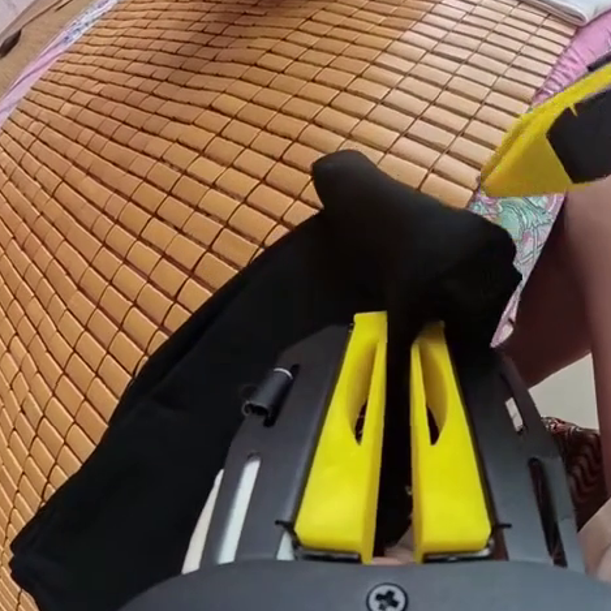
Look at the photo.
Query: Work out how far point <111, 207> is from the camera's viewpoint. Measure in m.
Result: Looks like 0.423 m.
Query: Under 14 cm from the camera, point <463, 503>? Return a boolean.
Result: True
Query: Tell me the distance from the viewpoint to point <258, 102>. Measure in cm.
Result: Somewhere near 40.3 cm.
